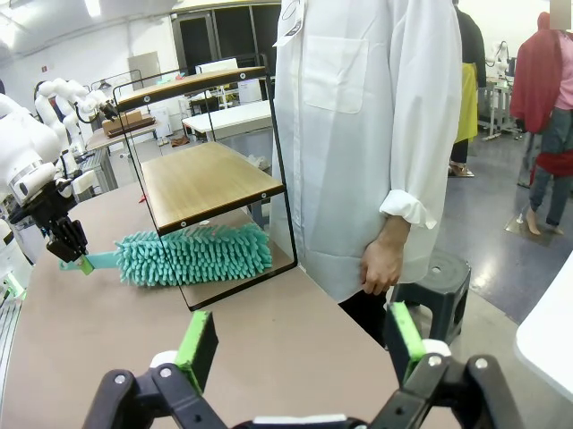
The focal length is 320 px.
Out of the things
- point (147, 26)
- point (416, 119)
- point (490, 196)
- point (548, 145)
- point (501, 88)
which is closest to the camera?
point (416, 119)

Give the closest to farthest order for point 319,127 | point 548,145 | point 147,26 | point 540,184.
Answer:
point 319,127, point 548,145, point 540,184, point 147,26

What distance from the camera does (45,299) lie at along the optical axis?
0.562 meters

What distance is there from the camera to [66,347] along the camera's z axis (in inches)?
17.45

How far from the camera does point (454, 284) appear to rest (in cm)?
103.7

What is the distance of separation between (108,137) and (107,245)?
1.869 m

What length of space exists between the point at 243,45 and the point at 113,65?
8.558 feet

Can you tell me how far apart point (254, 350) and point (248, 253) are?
0.642 feet

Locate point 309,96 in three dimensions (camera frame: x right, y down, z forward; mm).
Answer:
(40, -226, 552)

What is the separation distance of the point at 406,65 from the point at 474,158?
122.65 inches

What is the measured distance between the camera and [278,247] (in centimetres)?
64.3

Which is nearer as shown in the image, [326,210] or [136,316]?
[136,316]

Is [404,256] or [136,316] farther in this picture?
[404,256]

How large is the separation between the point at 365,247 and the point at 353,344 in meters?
0.245

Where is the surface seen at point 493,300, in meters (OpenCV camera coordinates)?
(1.042, 0.397, 1.363)

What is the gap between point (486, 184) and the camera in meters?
2.412

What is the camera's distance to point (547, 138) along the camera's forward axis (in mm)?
1423

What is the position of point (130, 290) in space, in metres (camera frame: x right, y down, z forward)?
(-0.306, 0.135, 0.570)

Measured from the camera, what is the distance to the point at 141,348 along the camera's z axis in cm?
44.3

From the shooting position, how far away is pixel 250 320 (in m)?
0.478

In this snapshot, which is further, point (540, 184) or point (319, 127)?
point (540, 184)

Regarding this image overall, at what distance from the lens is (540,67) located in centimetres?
123.3

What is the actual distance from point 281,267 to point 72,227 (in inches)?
16.28
